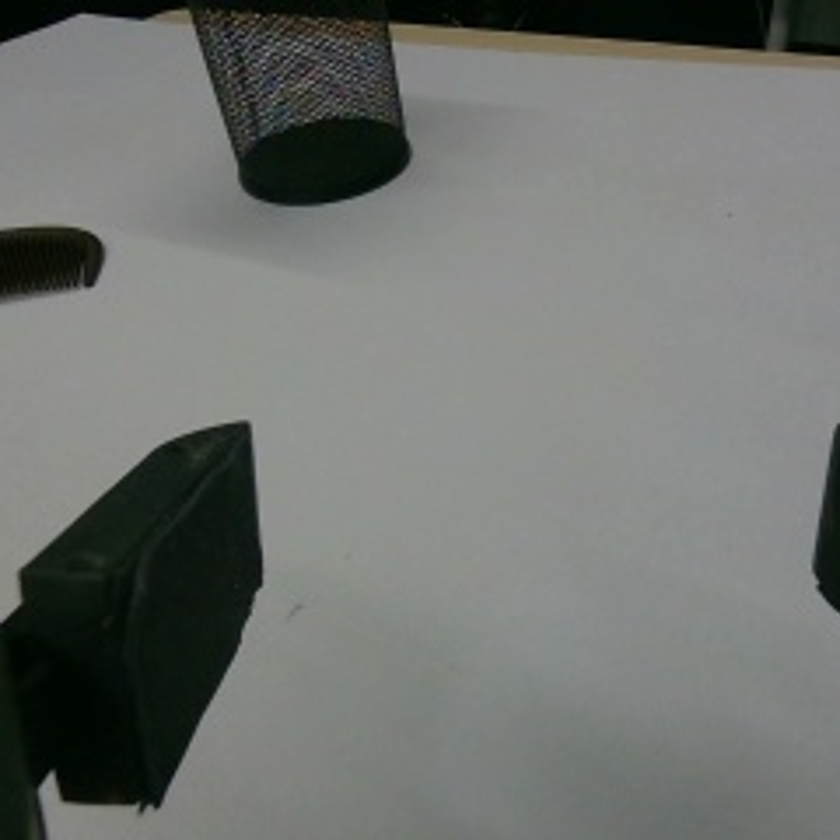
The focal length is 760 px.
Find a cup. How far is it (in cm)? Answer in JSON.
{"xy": [299, 57], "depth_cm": 29.8}
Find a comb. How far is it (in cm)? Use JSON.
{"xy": [22, 260], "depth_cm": 31.7}
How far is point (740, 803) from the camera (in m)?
0.146
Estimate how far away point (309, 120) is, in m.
0.316
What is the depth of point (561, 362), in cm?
24.5
